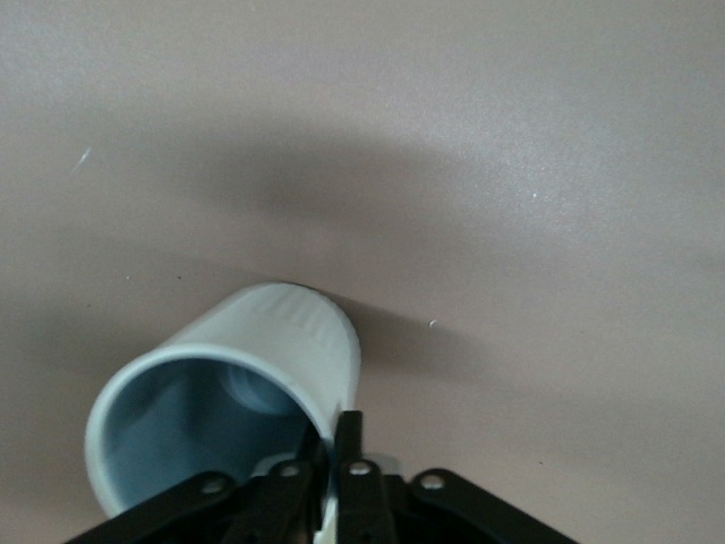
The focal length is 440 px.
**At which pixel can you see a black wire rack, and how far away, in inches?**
This image doesn't seem to have a black wire rack in it.

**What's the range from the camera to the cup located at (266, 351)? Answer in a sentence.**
The image puts the cup located at (266, 351) at a depth of 5.5 inches.

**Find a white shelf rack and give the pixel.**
This image doesn't seem to have a white shelf rack in it.

